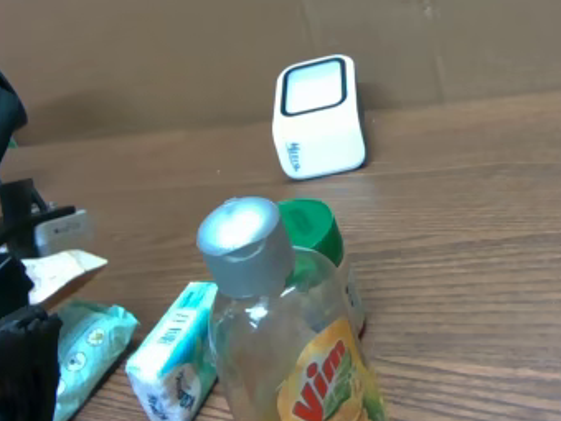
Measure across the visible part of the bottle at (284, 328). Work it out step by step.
Real size ≈ 5.3 cm
Opposite edges: (212, 354), (346, 306)
Apparent size = √((346 - 212)² + (354 - 306)²) = 142 px
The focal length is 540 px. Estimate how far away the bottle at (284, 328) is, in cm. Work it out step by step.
Distance from the camera = focal length · real size / apparent size = 540 · 5.3 / 142 = 20.2 cm
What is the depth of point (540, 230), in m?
0.389
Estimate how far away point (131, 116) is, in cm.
85.2
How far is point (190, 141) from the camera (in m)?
0.755
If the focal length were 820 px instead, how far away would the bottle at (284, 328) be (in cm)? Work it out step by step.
Distance from the camera = focal length · real size / apparent size = 820 · 5.3 / 142 = 30.6 cm
